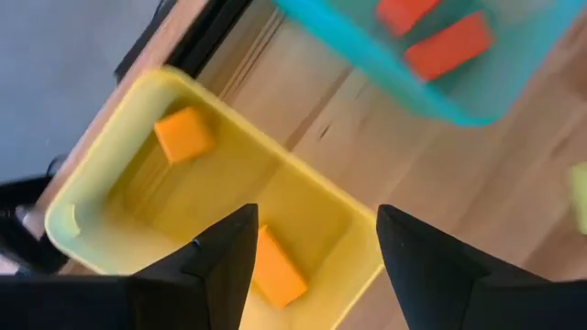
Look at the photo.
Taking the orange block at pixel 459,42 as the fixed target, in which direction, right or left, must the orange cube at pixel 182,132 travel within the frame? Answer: Right.
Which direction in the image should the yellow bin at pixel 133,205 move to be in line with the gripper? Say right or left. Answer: Right.
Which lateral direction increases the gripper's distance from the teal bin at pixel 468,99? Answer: Left.
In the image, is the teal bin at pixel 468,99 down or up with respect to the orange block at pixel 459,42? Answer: Down.
